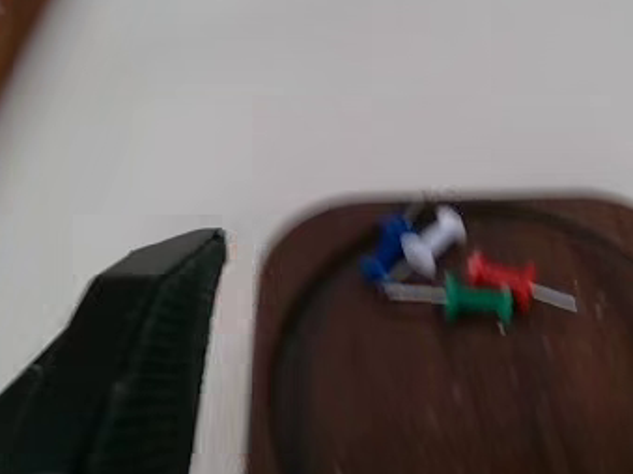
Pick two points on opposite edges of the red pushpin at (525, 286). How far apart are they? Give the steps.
Actual span ≈ 2.3 cm
Edge pixels: (471, 256), (569, 311)
Span in the image = √((569 - 471)² + (311 - 256)²) = 112 px
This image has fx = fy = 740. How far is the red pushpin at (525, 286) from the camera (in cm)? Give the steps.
Distance from the camera = focal length · actual span / span in the image = 740 · 2.3 / 112 = 15.2 cm
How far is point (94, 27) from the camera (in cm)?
21.5
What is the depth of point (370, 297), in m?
0.152
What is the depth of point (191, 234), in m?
0.101
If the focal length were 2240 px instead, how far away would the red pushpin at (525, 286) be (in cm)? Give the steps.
Distance from the camera = focal length · actual span / span in the image = 2240 · 2.3 / 112 = 46.0 cm
